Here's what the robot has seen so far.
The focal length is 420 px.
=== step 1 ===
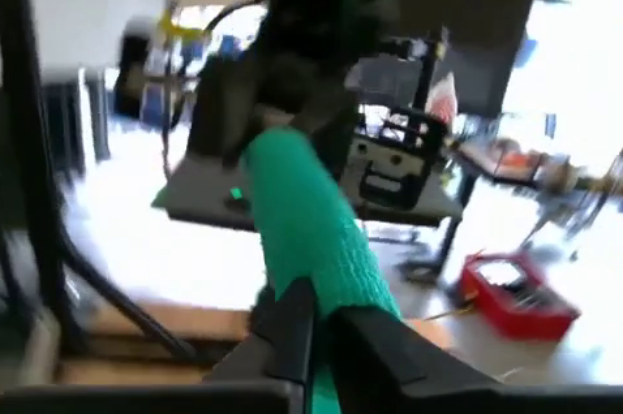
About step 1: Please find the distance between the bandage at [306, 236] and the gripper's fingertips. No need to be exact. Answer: The bandage at [306, 236] is 16 mm away.
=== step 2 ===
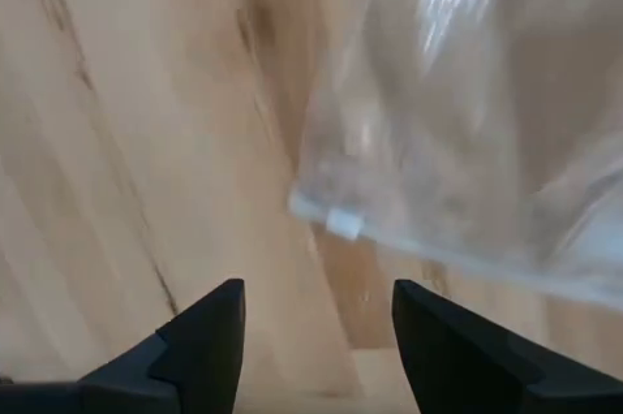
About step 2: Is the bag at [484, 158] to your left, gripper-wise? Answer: no
